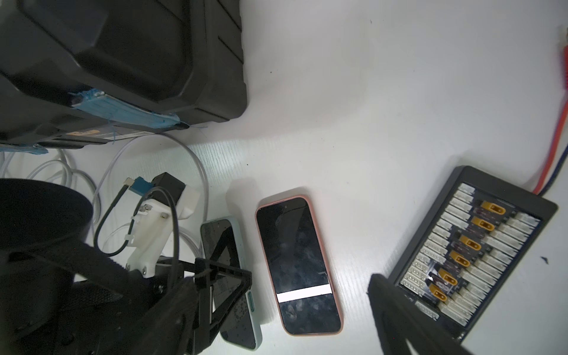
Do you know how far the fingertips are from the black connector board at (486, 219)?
approximately 19.2 cm
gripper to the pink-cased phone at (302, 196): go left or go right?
right
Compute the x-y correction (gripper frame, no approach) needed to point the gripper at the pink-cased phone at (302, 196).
2.4 cm right, then 3.7 cm down
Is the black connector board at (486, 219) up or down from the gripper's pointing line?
down
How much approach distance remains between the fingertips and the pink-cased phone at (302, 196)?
approximately 13.6 cm
